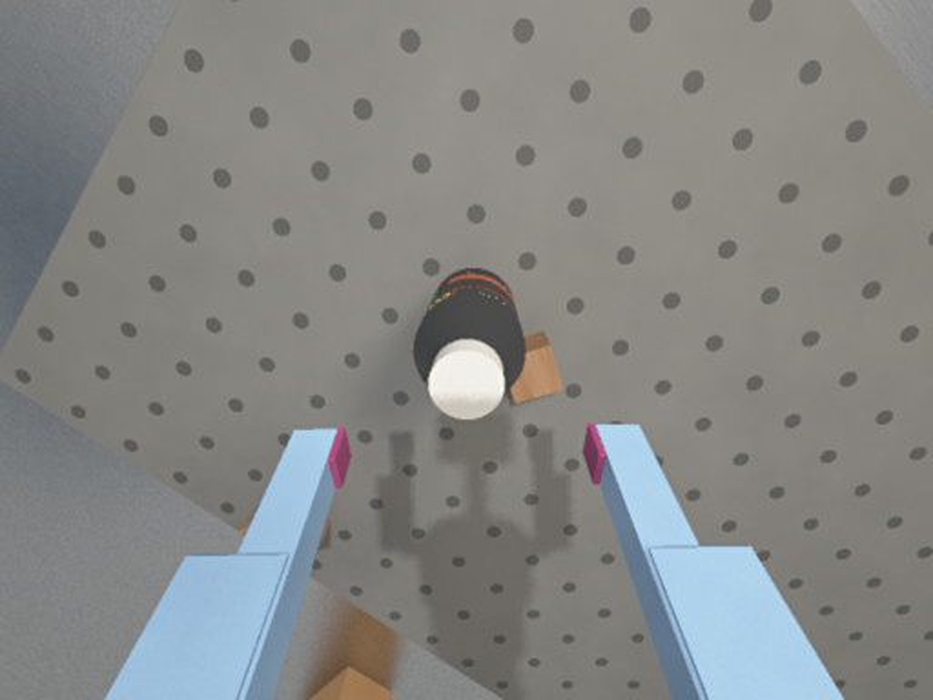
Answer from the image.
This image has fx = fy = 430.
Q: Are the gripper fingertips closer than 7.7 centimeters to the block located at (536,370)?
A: No.
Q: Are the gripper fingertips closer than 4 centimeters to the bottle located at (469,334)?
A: No.
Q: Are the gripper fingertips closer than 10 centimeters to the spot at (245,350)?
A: No.
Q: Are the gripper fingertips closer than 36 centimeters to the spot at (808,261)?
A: Yes.
